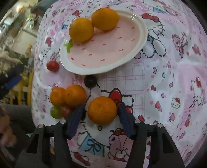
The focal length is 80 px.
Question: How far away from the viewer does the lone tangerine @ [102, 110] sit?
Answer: Approximately 3.9 inches.

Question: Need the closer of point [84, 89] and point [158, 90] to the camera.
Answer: Point [158, 90] is nearer.

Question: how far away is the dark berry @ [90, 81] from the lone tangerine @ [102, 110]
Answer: approx 2.4 inches

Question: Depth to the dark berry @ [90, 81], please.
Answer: Roughly 5.6 inches.

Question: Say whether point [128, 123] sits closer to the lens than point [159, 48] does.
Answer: yes

